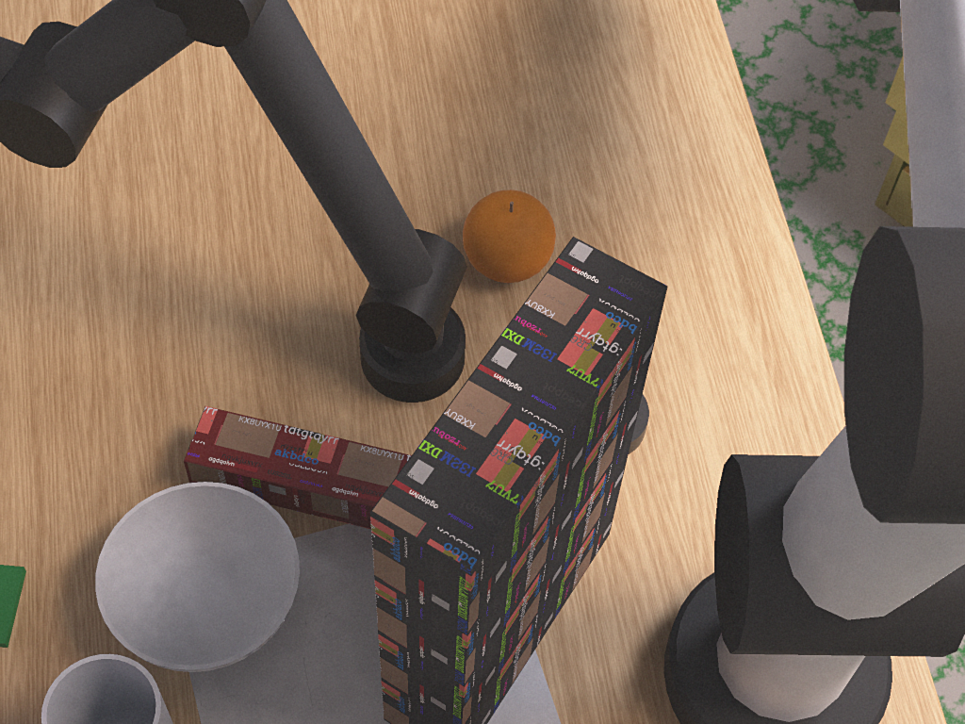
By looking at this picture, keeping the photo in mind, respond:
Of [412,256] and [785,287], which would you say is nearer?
[412,256]

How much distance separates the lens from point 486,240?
1.17 metres

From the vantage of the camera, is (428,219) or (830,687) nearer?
(830,687)

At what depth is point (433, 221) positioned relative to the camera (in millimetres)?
1248

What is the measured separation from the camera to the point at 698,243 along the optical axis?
4.083ft

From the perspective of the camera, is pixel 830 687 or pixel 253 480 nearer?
pixel 830 687

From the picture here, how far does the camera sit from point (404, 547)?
2.581ft

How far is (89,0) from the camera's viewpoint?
1352 mm

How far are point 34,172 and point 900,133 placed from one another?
3.912 ft

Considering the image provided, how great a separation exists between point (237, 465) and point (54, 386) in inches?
6.58

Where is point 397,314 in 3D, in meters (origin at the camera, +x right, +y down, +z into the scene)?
(-0.057, -0.032, 1.074)

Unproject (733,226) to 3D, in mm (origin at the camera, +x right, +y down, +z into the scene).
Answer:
(194, -105, 1254)

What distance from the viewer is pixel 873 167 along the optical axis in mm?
2394

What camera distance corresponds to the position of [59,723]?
97.5cm

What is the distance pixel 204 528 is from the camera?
1.09 m

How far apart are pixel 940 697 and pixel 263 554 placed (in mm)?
1175

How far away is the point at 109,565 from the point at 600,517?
1.053 ft
